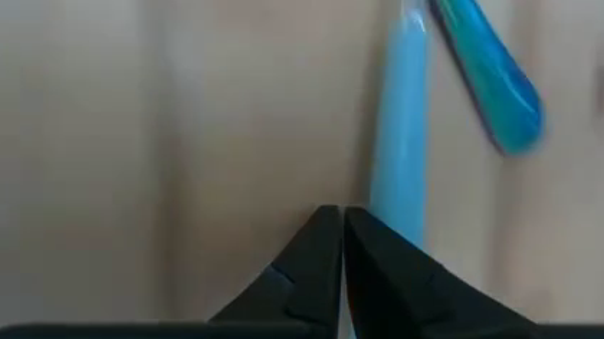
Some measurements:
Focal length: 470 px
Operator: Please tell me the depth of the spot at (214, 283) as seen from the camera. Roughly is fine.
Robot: That's 0.10 m.
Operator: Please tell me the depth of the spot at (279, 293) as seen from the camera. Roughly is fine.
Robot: That's 0.07 m.
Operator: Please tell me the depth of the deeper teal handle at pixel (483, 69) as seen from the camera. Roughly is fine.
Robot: That's 0.12 m.
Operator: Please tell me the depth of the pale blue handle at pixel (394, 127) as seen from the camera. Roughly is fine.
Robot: That's 0.11 m.
